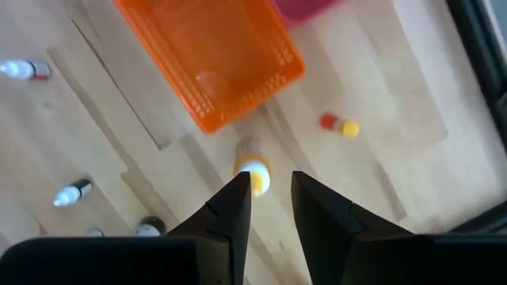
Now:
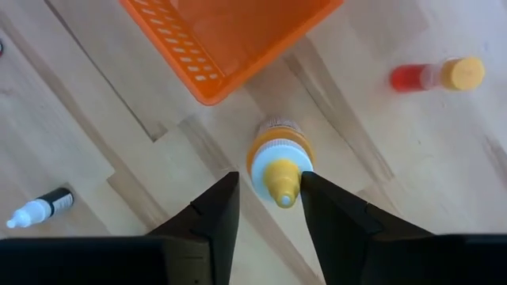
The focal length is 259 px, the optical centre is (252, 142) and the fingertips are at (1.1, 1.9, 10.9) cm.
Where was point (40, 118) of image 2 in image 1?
[74, 127]
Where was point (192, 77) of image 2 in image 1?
[198, 115]
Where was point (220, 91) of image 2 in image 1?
[217, 127]
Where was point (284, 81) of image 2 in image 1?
[256, 118]
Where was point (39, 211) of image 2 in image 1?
[73, 195]
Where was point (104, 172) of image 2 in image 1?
[119, 169]
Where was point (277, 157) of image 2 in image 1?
[254, 171]
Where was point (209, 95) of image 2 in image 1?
[210, 128]
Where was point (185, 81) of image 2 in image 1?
[193, 116]
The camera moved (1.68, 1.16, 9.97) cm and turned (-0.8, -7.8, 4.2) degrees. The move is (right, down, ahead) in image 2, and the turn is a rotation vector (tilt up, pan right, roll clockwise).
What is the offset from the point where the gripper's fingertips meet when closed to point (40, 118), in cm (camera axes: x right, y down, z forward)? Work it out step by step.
Same point in image 1: (74, 127)
Lens distortion: small
Corrected for the turn = (74, 127) rotated by (0.8, 7.8, -4.2) degrees = (121, 136)
Parallax in x = 121 - 40 = 81 px
Pixels from centre = 121 - 252 = -131 px
Depth = (focal length · move right - pixels from centre · move ahead) / parallax = (259 · 1.68 - (-131) · 9.97) / 81 = (435.12 - (-1306.07)) / 81 = 1741.19 / 81 = 21.5 cm
Right of the camera ≈ -17.9 cm
Down from the camera ≈ -2.0 cm
Offset = (right, down, depth) - fingertips = (-17.9, -2.0, 21.5) - (1.1, 1.9, 10.9) = (-19.0, -3.9, 10.6) cm
Between the fingers? no
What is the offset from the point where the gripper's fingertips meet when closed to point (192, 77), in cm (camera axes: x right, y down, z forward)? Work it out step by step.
Same point in image 1: (198, 115)
Lens distortion: small
Corrected for the turn = (198, 115) rotated by (0.8, 7.8, -4.2) degrees = (232, 115)
Parallax in x = 232 - 192 = 40 px
Pixels from centre = 232 - 252 = -20 px
Depth = (focal length · move right - pixels from centre · move ahead) / parallax = (259 · 1.68 - (-20) · 9.97) / 40 = (435.12 - (-199.4)) / 40 = 634.52 / 40 = 15.9 cm
Right of the camera = (x - centre x) · depth / focal length = (192 - 252) · 15.9 / 259 = -3.7 cm
Down from the camera = (y - centre y) · depth / focal length = (77 - 142) · 15.9 / 259 = -4.0 cm
Offset = (right, down, depth) - fingertips = (-3.7, -4.0, 15.9) - (1.1, 1.9, 10.9) = (-4.8, -5.9, 5.0) cm
Between the fingers? no
